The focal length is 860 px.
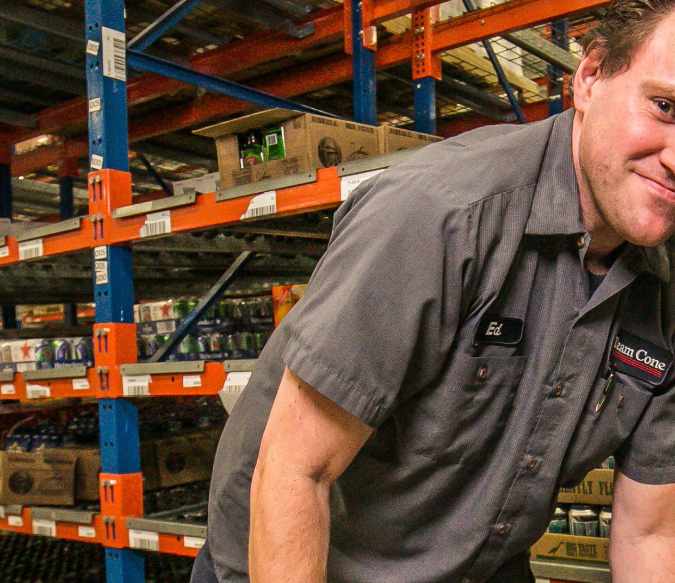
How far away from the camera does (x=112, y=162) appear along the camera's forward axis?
3246mm

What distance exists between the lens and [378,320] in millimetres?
1189

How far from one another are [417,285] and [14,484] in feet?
10.3

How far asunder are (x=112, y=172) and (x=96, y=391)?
80 centimetres

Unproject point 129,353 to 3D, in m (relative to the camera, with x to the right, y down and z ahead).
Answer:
(-0.74, 0.23, 3.25)

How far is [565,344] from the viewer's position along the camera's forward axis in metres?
1.37

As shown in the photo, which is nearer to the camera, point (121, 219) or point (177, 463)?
point (121, 219)

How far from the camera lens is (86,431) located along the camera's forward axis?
165 inches

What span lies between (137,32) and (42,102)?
1205mm

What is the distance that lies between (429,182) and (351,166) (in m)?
1.28

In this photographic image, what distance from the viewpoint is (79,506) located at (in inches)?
150

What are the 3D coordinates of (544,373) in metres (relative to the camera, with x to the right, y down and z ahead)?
(0.34, 0.13, 1.37)

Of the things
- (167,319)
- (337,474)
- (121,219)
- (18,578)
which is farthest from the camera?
(18,578)

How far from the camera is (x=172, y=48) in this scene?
15.3 feet

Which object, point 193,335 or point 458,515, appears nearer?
point 458,515

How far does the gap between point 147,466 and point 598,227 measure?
9.64 ft

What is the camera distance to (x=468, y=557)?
1380 mm

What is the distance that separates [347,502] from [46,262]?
9.88 ft

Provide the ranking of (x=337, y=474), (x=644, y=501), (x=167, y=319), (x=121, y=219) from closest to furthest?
(x=337, y=474)
(x=644, y=501)
(x=121, y=219)
(x=167, y=319)

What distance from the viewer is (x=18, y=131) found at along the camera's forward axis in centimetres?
589

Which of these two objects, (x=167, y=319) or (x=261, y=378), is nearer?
(x=261, y=378)

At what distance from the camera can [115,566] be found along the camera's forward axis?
3256 mm

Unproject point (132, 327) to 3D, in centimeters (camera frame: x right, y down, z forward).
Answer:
(-74, 14, 331)
